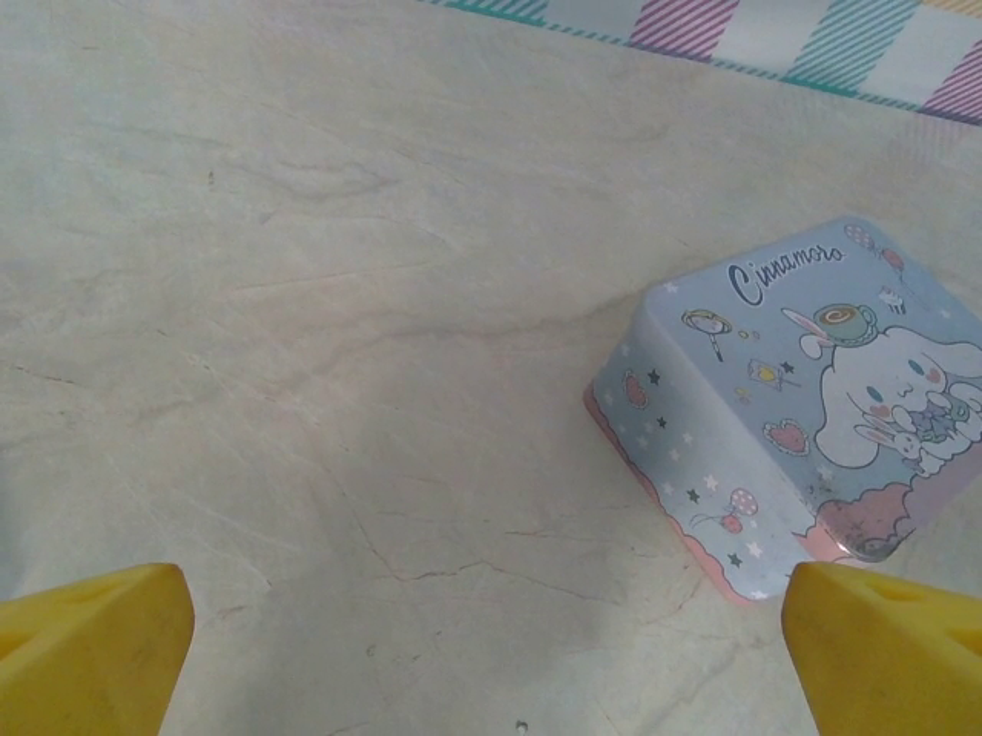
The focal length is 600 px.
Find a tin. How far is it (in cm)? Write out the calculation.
Location: (798, 416)
Opposite edges: (709, 267), (911, 536)
Span in pixels = sqrt((911 - 709)^2 + (536 - 267)^2) = 336 px
Actual span ≈ 12.8 cm
Distance from the camera = focal length * actual span / span in pixels = 600 * 12.8 / 336 = 22.9 cm
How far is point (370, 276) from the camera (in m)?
0.318
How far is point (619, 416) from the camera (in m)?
0.282
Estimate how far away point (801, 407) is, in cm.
23.3
